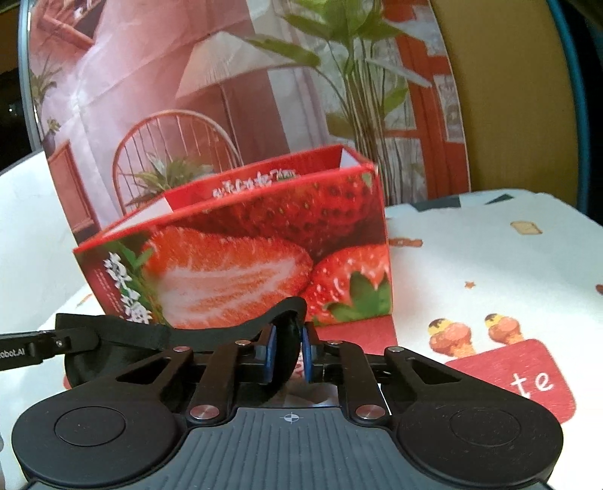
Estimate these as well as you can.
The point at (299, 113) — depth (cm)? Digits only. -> 55.9
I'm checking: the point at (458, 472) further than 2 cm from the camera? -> yes
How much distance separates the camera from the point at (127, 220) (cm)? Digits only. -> 34.9
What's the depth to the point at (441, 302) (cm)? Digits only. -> 24.0
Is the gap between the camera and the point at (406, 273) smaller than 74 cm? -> yes
